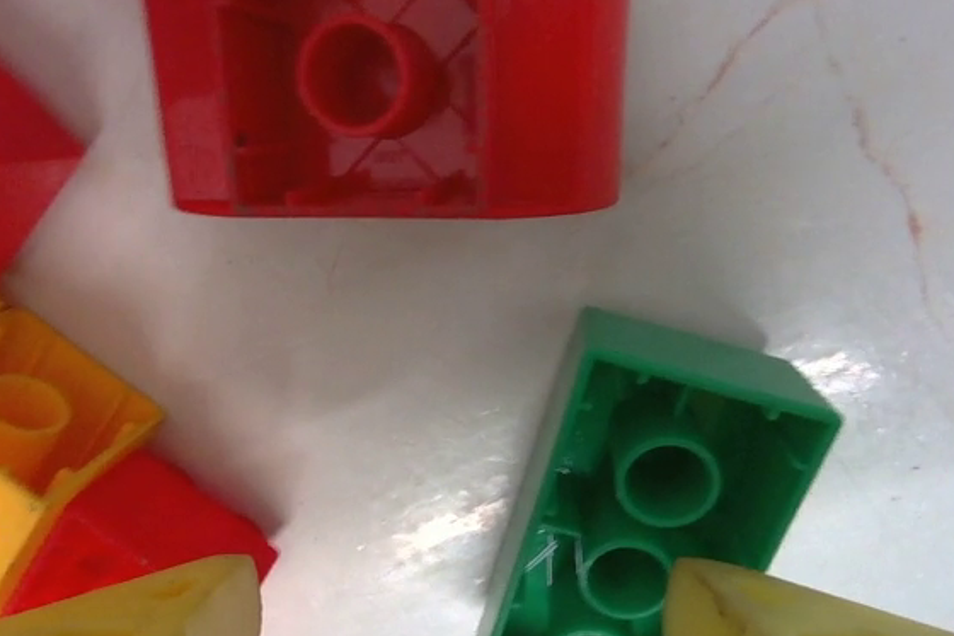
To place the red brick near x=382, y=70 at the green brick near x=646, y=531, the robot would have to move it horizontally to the right in the image.
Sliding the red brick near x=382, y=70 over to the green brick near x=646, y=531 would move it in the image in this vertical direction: down.
